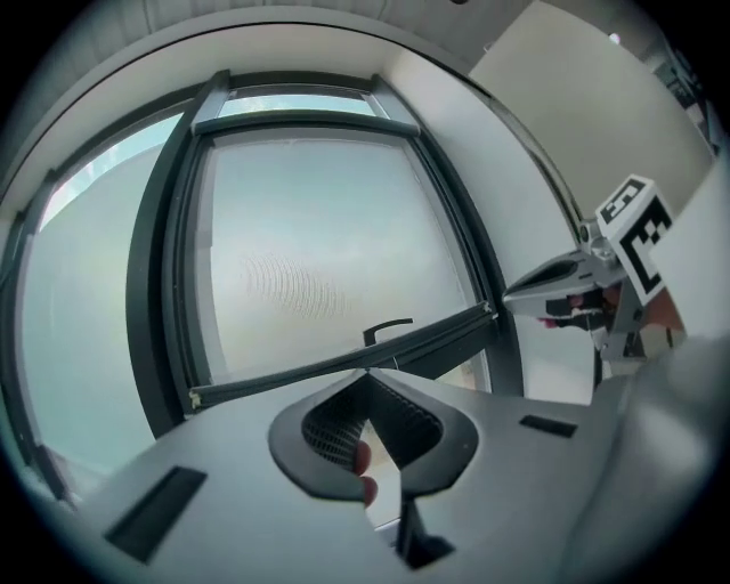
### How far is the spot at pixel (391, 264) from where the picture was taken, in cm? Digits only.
48.4

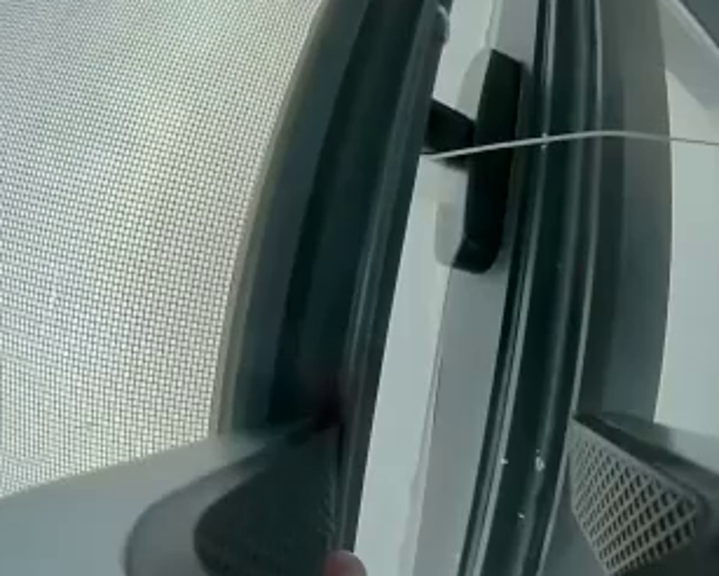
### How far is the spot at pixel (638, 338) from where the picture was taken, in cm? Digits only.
12.7

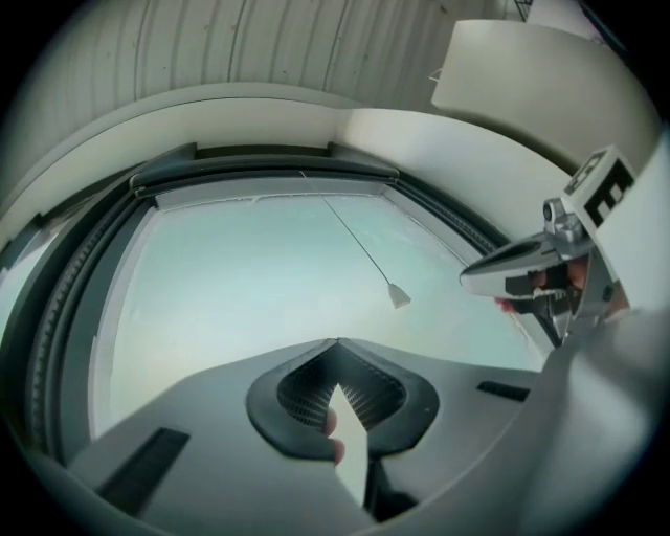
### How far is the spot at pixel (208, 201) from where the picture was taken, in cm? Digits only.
33.4

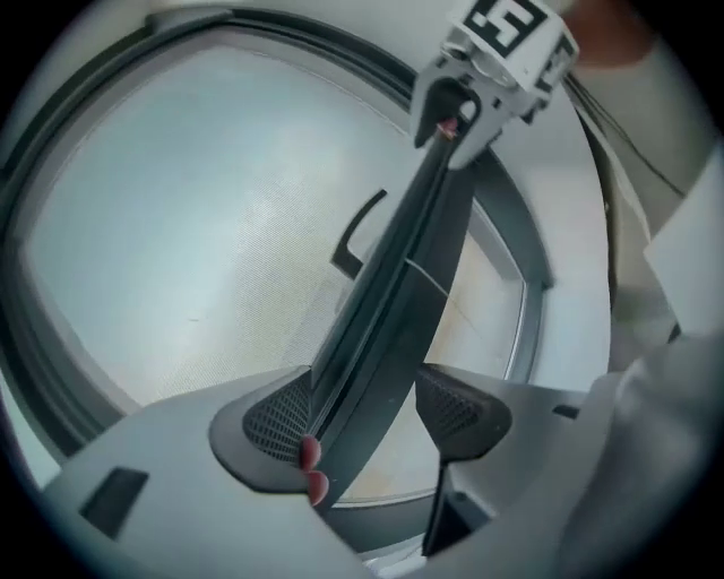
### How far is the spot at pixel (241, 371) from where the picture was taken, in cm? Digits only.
17.2

